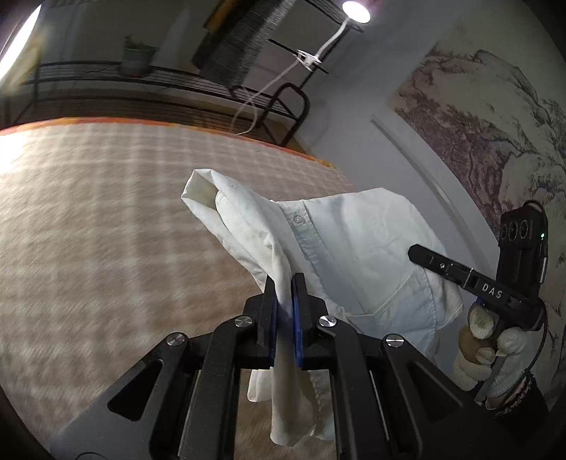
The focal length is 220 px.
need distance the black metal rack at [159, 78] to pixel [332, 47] approx. 80.8 cm
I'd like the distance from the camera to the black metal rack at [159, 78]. approx. 65.0 cm
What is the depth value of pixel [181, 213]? approx. 25.1 cm
